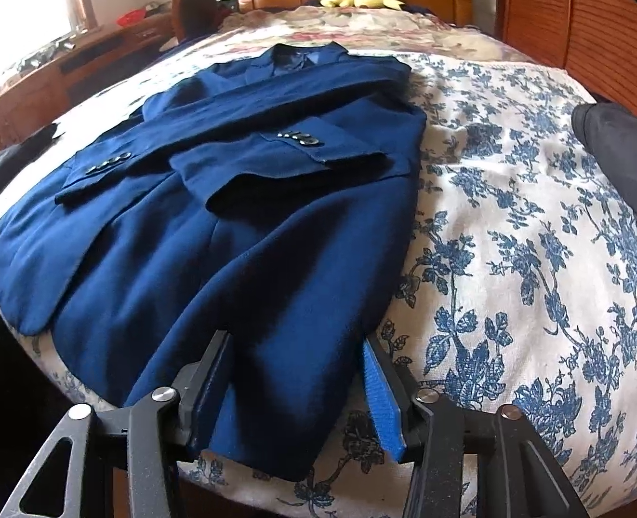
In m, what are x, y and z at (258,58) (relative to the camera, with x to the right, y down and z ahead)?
(-0.123, -0.439, 0.532)

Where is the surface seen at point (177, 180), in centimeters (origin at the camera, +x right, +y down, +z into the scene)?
(-10.8, -6.1, 20.5)

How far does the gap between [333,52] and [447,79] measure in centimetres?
21.1

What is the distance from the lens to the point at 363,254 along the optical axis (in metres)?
0.141

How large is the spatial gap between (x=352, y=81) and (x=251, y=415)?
13.40 inches

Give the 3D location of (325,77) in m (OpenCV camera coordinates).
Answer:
(0.014, -0.230, 0.328)

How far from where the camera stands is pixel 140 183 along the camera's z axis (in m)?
0.217

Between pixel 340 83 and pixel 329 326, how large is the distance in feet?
0.975

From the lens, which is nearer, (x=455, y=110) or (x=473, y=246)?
(x=473, y=246)

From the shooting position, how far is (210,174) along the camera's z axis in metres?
0.185

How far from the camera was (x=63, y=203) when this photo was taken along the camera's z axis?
0.218 meters

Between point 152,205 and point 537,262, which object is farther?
point 152,205

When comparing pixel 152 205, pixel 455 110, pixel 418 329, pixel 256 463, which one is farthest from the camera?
pixel 455 110

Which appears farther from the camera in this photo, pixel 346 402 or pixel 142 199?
pixel 142 199

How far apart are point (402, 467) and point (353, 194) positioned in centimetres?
14.7

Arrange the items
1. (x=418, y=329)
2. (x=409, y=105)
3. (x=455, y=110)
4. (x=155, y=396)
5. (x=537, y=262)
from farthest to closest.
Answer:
(x=455, y=110)
(x=409, y=105)
(x=537, y=262)
(x=418, y=329)
(x=155, y=396)

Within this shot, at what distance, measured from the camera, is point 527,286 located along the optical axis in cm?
13.8

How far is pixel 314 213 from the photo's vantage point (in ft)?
0.509

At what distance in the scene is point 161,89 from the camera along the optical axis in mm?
520

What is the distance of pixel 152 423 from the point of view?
0.057m

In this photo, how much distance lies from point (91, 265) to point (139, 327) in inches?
2.89

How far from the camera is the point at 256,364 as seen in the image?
0.369 ft

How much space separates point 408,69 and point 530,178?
11.98 inches
